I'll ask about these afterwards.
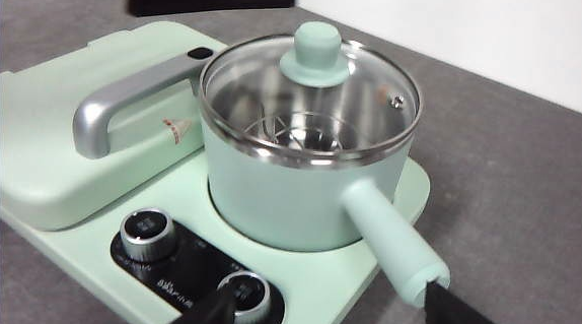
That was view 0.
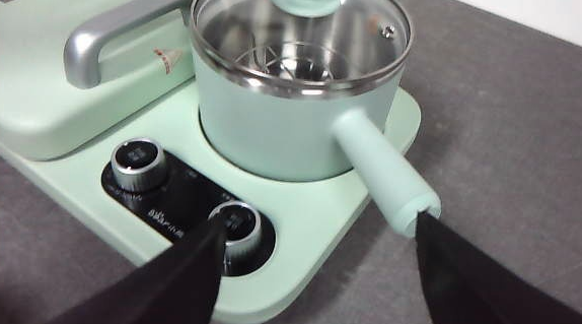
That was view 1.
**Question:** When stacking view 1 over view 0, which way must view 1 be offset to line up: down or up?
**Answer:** down

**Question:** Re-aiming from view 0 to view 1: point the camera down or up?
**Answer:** down

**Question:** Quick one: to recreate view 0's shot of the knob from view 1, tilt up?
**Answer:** yes

